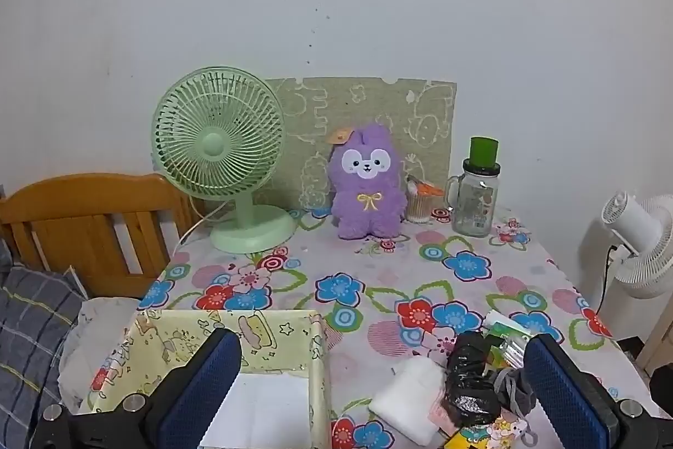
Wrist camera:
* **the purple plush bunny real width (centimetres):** 12.5
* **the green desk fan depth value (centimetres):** 42.4
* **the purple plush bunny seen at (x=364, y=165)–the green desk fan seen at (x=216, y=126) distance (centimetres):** 28.0
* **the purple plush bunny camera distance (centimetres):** 61.8
